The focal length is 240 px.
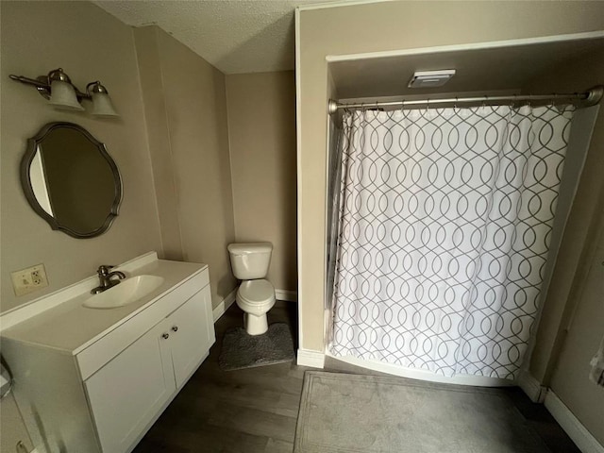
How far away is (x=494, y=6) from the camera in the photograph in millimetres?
1193

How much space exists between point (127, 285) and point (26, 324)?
0.44 meters

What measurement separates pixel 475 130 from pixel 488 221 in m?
0.50

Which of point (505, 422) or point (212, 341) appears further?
point (212, 341)

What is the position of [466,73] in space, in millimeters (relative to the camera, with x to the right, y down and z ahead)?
(1065, -992, 1573)

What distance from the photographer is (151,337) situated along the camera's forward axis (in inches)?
50.5

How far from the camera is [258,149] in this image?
2.46m

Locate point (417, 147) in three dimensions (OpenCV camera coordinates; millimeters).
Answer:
(653, -445, 1374)

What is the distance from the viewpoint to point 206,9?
1.41m

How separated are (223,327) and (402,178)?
2.00 meters

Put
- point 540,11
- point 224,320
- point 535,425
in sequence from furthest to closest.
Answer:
point 224,320, point 535,425, point 540,11

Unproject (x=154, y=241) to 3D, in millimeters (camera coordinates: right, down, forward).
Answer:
(-1103, 109, 1816)

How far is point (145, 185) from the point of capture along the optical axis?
1733 millimetres

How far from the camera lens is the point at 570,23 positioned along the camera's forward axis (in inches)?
45.6

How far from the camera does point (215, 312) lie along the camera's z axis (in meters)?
2.33

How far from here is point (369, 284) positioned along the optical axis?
5.32 ft

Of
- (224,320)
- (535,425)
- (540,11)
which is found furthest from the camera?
(224,320)

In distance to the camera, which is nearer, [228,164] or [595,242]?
[595,242]

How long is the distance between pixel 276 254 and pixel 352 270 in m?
1.22

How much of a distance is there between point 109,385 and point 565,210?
98.6 inches

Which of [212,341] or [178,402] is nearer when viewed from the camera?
[178,402]

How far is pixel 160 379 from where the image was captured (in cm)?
137

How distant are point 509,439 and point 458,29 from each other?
2.21 m
